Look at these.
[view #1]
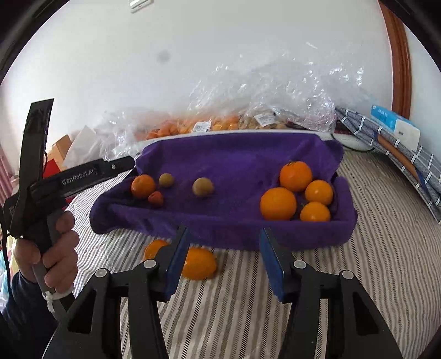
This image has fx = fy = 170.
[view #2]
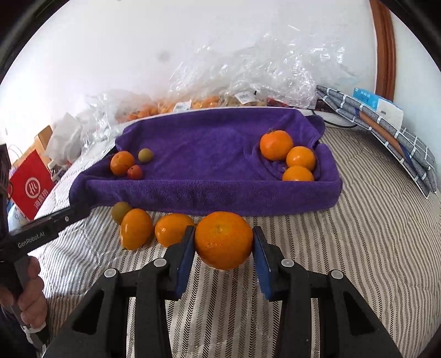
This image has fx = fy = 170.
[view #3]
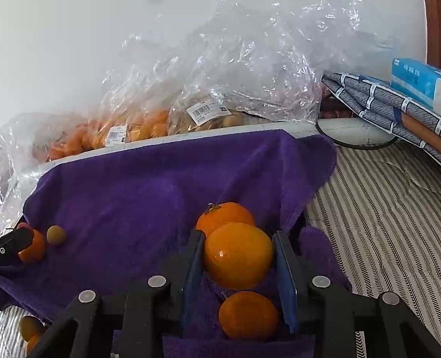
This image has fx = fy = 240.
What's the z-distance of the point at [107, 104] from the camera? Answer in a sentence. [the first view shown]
The point at [107, 104] is at a depth of 50 centimeters.
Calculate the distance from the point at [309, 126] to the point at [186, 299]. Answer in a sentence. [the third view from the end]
distance from the point at [309, 126] to the point at [186, 299] is roughly 34 centimeters
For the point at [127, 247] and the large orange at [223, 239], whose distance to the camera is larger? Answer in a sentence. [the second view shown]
Ranking the point at [127, 247] and the large orange at [223, 239] by depth, the farther comes out as the point at [127, 247].
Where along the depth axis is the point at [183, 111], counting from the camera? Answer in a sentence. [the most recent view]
From where the picture was taken, the point at [183, 111] is about 32 centimeters away.
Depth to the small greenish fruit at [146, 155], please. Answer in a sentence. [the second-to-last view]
Judging by eye, the small greenish fruit at [146, 155] is 24 centimeters from the camera.
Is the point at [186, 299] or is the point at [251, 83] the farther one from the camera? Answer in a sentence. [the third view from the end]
Between the point at [251, 83] and the point at [186, 299], the one that lies farther from the camera is the point at [251, 83].
